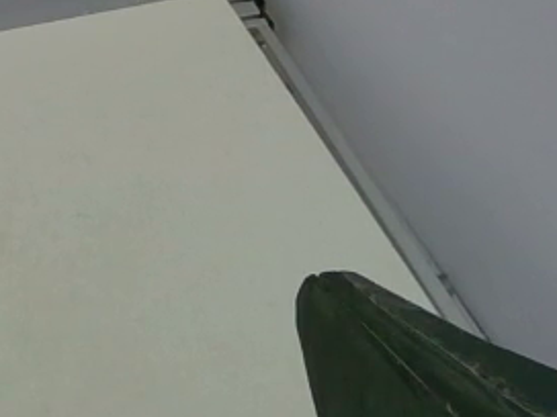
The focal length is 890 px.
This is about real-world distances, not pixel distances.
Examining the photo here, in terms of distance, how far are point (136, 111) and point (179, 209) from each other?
4.27 inches

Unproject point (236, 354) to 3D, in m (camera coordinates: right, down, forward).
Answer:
(-0.025, 0.081, 0.507)

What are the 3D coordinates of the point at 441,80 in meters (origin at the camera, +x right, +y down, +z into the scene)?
(0.098, -0.081, 0.597)

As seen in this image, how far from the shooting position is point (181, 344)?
1.672 feet

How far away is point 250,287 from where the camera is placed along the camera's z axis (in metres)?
0.544

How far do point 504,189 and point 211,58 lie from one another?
25.6cm

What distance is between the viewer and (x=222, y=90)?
0.681 metres

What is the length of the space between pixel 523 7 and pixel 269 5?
0.352 meters

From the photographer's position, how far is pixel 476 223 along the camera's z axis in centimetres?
59.4

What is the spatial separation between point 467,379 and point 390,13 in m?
0.559

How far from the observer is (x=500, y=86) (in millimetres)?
545

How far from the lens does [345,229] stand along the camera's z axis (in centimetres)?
58.5

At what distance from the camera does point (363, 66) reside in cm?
68.7

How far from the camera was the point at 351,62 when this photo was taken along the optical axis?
0.704m

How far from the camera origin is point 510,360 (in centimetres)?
11.0

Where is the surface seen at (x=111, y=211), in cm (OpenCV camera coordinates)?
(-11.0, 0.2, 58.0)

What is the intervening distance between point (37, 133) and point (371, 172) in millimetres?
255
